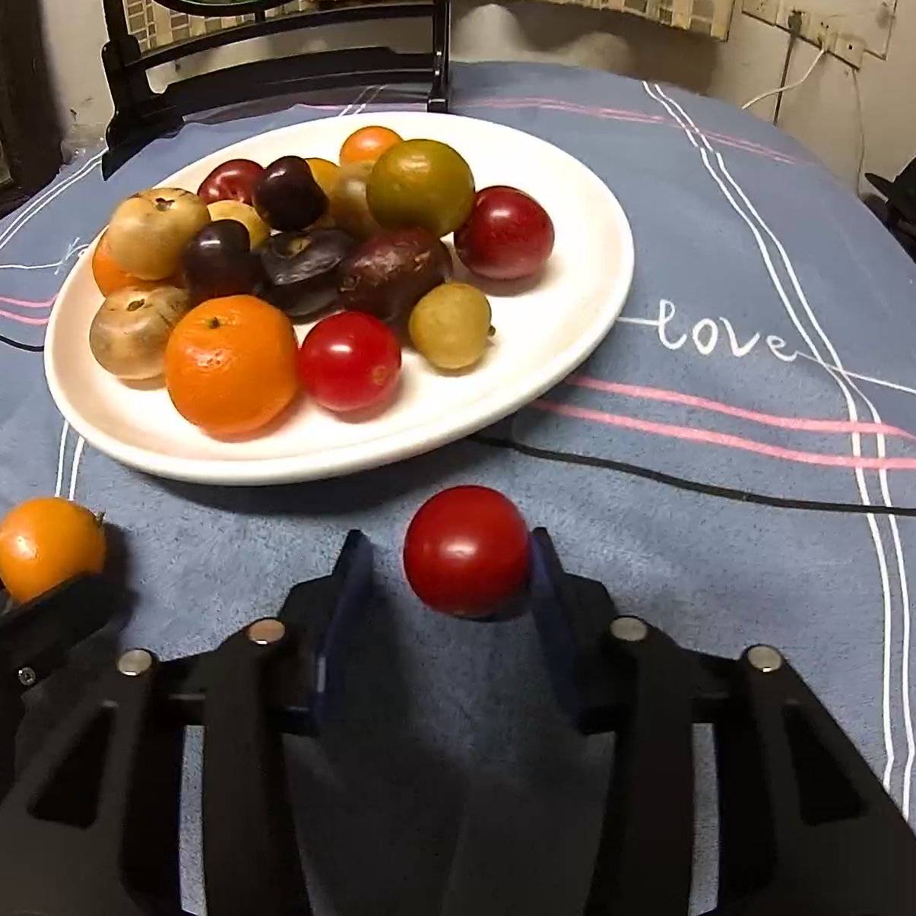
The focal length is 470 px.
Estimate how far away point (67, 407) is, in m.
0.112
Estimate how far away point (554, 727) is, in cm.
9.6
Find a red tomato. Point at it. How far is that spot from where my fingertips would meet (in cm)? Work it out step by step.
Where the fingertips would meet: pixel (454, 553), depth ≈ 12.9 cm
Red tomato: pixel (466, 549), depth ≈ 10.1 cm
Forward = object depth − fingertip depth = 10.1 − 12.9 = -2.8 cm
Right of the fingertips ≈ 0.2 cm
Down from the fingertips ≈ -0.9 cm
Total distance = √(forward² + right² + down²) = √((-2.8)² + 0.2² + (-0.9)²) = 2.9 cm
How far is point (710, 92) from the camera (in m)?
0.715
